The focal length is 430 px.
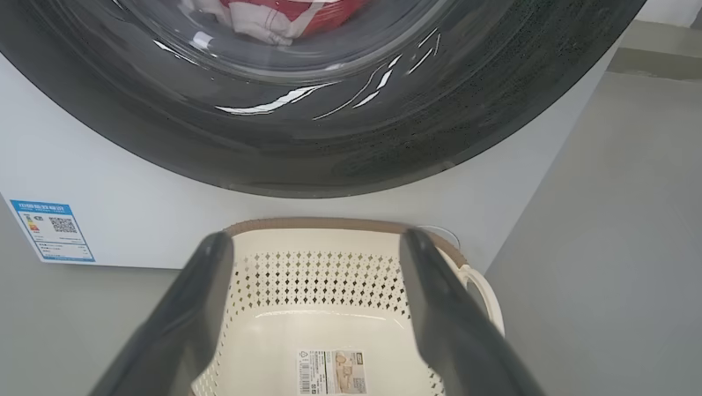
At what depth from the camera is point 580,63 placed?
0.313m

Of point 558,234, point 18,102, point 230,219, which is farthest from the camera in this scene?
point 558,234

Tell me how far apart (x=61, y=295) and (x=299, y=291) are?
30.7cm

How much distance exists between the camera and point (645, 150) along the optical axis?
3.062 feet

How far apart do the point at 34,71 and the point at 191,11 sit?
0.139m

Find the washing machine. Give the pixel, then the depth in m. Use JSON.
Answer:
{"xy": [16, 156], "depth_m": 0.402}

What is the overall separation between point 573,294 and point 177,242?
21.61 inches

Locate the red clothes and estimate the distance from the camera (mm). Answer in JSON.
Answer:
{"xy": [267, 12], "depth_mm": 383}

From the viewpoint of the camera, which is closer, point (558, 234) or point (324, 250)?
point (324, 250)

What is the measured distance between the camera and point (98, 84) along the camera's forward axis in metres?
0.322

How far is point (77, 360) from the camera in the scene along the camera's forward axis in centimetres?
47.4

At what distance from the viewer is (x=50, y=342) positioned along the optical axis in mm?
483

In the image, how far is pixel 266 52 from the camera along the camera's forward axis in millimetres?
378

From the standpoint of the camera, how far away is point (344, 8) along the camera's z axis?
39.0 cm

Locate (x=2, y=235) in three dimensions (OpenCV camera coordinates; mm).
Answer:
(-499, 56, 569)

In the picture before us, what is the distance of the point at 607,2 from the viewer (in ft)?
0.927

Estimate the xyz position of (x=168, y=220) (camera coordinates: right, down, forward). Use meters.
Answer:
(-0.210, 0.027, 0.481)

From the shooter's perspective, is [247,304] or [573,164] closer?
[247,304]

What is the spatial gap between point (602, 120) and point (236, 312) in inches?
35.79
